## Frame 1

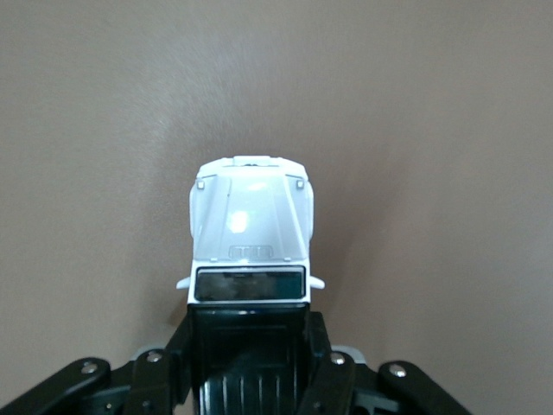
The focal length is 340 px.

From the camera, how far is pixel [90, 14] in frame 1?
15.6 cm.
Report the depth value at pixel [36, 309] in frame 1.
17.2 cm.
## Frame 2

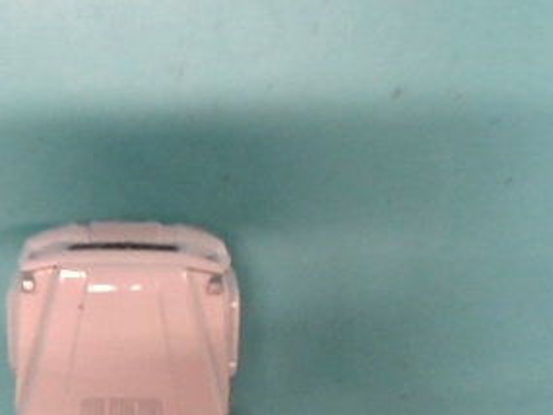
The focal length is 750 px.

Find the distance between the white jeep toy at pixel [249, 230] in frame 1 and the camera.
12.8 cm.
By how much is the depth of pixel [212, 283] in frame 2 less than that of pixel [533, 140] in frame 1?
3.2 cm.
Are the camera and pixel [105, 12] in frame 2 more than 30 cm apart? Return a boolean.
False
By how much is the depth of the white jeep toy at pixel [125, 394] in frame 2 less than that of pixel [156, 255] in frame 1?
2.9 cm.
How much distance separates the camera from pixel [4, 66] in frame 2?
16.7 cm.
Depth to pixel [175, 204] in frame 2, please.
18.0 cm.
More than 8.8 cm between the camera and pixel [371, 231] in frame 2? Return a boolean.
True
